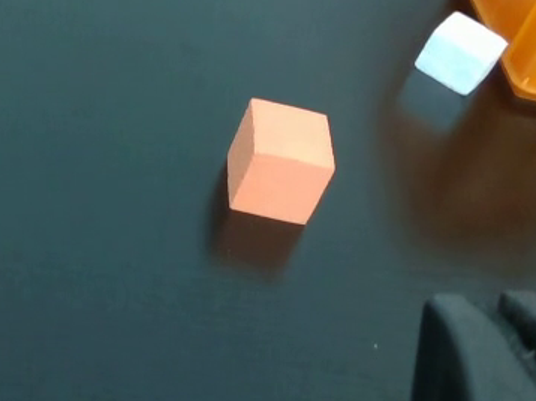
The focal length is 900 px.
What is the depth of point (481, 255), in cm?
43.6
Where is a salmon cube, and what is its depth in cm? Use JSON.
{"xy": [280, 159], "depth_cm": 39.7}
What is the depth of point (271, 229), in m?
0.414
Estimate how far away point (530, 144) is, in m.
0.522
